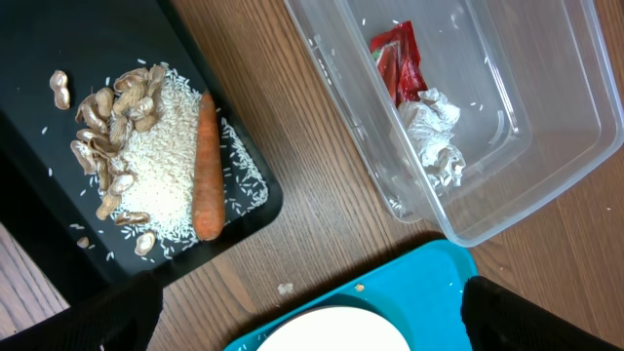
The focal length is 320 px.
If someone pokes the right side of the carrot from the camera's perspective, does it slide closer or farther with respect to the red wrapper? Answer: Farther.
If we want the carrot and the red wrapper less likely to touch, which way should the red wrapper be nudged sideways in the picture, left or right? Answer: Right.
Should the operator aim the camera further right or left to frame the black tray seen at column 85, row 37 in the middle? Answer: Left.
